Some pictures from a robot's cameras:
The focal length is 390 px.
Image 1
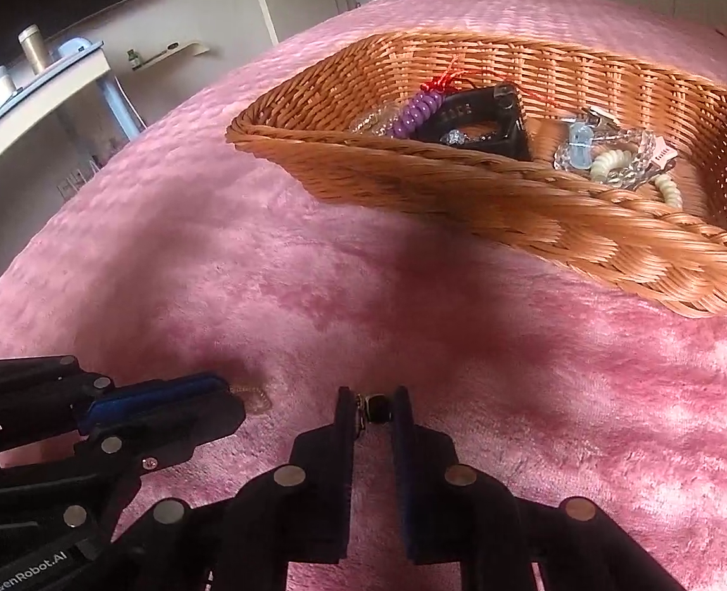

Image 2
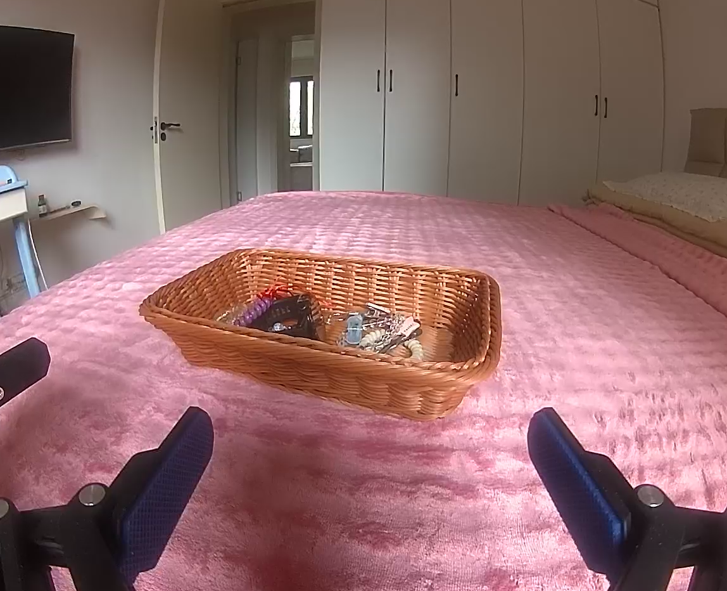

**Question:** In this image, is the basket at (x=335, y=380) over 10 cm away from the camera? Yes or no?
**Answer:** Yes

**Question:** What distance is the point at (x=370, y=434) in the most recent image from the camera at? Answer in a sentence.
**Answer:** The photo places the point at (x=370, y=434) in the most recent image at a depth of 25 cm.

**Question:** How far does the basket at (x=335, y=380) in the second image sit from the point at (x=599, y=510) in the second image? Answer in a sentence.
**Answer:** The Euclidean distance from the point at (x=599, y=510) in the second image to the basket at (x=335, y=380) in the second image measures 21 cm.

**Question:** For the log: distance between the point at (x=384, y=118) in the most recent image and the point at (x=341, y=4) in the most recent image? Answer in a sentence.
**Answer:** The distance separating the point at (x=384, y=118) in the most recent image and the point at (x=341, y=4) in the most recent image is roughly 75 cm.

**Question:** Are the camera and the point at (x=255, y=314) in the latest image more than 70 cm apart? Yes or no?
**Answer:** No

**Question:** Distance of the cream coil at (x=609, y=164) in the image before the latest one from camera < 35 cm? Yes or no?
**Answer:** Yes

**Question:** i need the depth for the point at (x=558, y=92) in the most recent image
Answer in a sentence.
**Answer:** Seen from the camera, the point at (x=558, y=92) in the most recent image lies at a depth of 176 cm.

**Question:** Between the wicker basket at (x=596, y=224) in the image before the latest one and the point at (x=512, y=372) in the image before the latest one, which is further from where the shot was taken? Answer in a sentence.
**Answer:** Checking the point at (x=512, y=372) in the image before the latest one against the wicker basket at (x=596, y=224) in the image before the latest one, the farther from the camera turns out to be the point at (x=512, y=372) in the image before the latest one.

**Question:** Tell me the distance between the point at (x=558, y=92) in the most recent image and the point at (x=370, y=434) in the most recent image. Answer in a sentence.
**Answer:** distance from the point at (x=558, y=92) in the most recent image to the point at (x=370, y=434) in the most recent image is roughly 222 cm

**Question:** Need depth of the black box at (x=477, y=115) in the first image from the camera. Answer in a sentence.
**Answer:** The camera depth at the black box at (x=477, y=115) in the first image is 18 cm.

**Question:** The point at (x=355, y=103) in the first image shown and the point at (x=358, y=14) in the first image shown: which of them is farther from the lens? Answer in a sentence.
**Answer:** Of the pair the point at (x=355, y=103) in the first image shown and the point at (x=358, y=14) in the first image shown, the one farther out is the point at (x=358, y=14) in the first image shown.

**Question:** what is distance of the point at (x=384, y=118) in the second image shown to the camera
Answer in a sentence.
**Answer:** Relative to the camera, the point at (x=384, y=118) in the second image shown sits at a depth of 196 cm.

